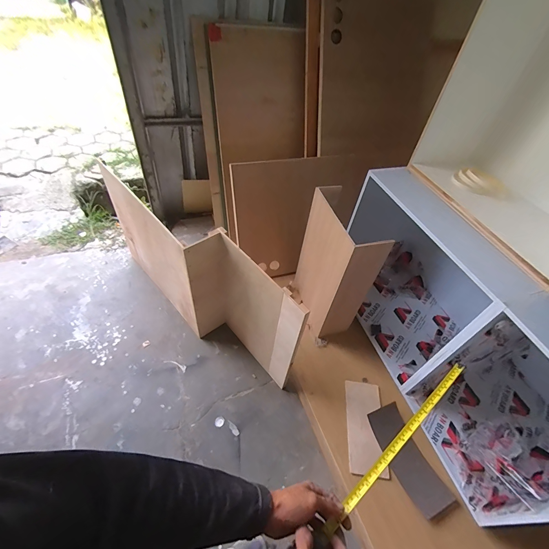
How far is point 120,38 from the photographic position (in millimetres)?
1191

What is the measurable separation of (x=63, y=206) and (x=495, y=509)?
275.4 centimetres

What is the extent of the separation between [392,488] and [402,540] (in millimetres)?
163

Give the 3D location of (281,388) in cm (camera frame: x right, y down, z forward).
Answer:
(3.5, 56.3, 146.9)

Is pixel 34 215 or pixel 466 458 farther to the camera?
pixel 34 215

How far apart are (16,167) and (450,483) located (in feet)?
10.045

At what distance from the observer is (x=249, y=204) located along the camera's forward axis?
165.6 cm

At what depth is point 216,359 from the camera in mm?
1547

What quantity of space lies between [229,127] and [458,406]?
1.742 meters

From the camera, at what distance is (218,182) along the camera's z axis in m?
1.762

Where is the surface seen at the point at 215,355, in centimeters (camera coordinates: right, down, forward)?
(-31.2, 42.3, 156.8)

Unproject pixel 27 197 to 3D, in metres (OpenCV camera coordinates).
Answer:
(-1.636, -0.509, 1.973)

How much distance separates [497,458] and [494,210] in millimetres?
932

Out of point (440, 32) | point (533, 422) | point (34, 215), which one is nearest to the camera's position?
point (533, 422)

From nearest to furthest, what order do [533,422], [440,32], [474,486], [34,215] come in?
[474,486] → [533,422] → [440,32] → [34,215]

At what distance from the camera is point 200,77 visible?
141.9 centimetres

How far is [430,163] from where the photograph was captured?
1.379m

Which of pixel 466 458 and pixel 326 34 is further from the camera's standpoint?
pixel 326 34

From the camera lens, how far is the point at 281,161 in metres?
1.597

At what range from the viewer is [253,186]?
1.598 m

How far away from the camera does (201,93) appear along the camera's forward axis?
1.421 meters

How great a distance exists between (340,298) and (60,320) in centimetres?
143.9

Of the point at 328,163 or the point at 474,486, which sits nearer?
the point at 474,486
